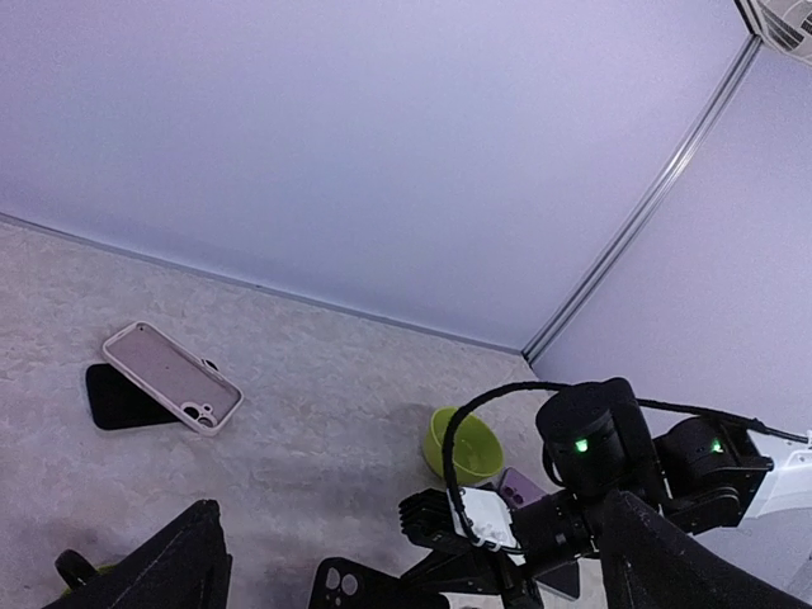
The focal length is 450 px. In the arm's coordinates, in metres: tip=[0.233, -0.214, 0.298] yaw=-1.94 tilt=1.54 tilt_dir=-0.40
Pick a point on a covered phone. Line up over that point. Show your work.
Covered phone: at (118, 397)
Where the gripper would land: below the picture
Offset right in the picture ~ -0.154 m
Offset up in the picture ~ 0.223 m
Picture right, in the arm's axes = (cos(yaw), sin(yaw)) = (cos(-1.94), sin(-1.94)) = (-0.361, -0.933)
Picture up, in the arm's axes = (-sin(yaw), cos(yaw)) = (0.933, -0.361)
Move = offset right * picture right + offset up * picture up = -0.154 * (-0.361, -0.933) + 0.223 * (0.933, -0.361) = (0.264, 0.063) m
Target = tip + move = (0.233, -0.214) + (0.264, 0.063) = (0.497, -0.151) m
Distance to move = sqrt(0.264**2 + 0.063**2) = 0.271 m
Lined up before moving (within 0.02 m)? 0.271 >= 0.02, so no
